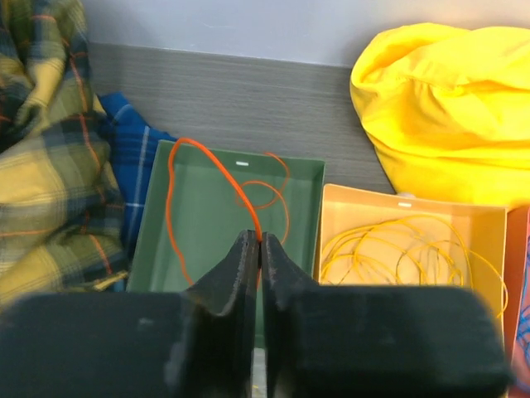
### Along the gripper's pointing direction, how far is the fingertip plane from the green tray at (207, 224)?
Only counting the approach direction, the green tray at (207, 224) is forward of the fingertip plane by 0.149 m.

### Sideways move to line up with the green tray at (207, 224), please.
I need to move sideways to line up with the green tray at (207, 224), and the move is 0.066 m to the left.

